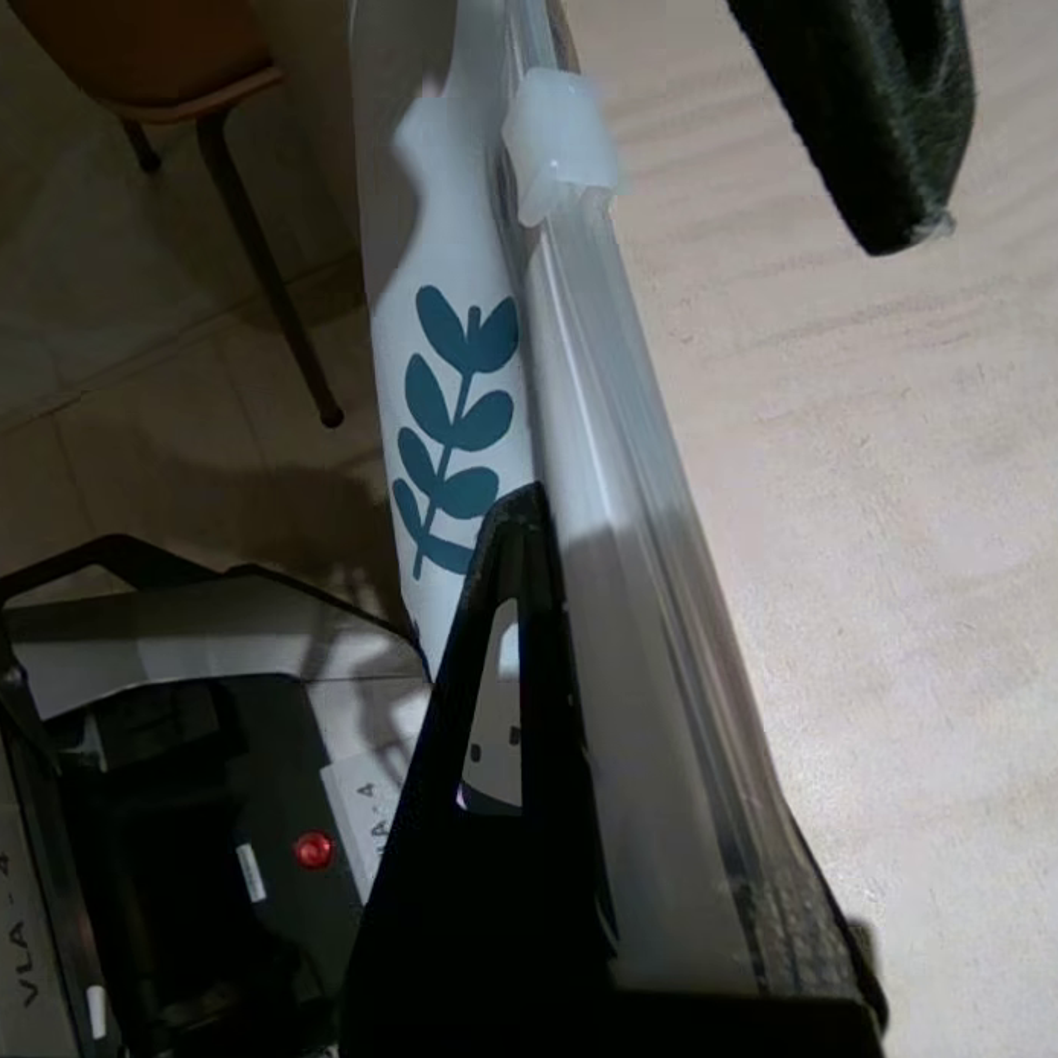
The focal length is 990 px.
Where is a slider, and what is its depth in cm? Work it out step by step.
Pixel: (557, 145)
Edge pixels: (544, 67), (571, 208)
Size in pixels = sqrt((571 - 544)**2 + (208 - 67)**2) = 144 px
Physical size ~ 1.2 cm
Depth = focal length * physical size / size in pixels = 990 * 1.2 / 144 = 8.2 cm
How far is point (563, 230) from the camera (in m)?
0.079
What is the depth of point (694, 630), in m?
0.069
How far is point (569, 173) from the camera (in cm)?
7.7
